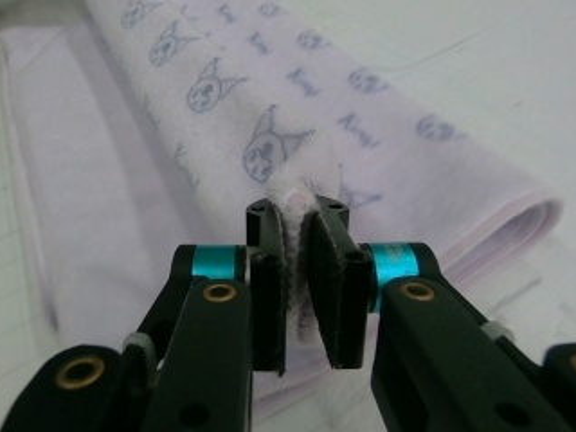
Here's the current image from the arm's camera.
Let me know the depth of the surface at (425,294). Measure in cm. Around 7.3 cm
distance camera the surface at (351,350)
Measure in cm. Around 8.4 cm
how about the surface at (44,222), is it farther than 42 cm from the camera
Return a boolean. False
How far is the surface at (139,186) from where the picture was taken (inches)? Around 7.9 in
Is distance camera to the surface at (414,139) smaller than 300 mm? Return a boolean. True
